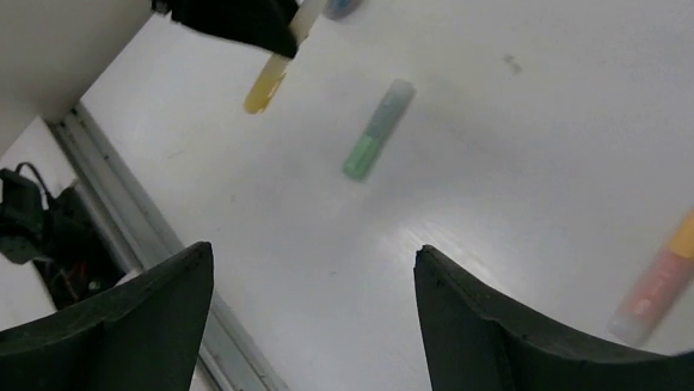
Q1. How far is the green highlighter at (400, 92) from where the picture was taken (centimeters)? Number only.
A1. 50.4

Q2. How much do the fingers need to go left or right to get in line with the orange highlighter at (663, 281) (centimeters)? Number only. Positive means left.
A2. -25.0

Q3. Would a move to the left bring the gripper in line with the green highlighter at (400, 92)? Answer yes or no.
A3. no

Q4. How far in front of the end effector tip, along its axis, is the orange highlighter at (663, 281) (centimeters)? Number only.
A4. 9.1

